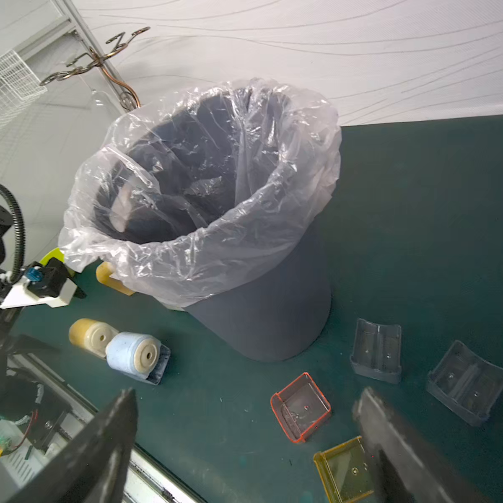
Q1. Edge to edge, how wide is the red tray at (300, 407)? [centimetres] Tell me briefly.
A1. 6.8 cm or so.

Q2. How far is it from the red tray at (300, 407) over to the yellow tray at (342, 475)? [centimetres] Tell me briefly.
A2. About 7.9 cm.

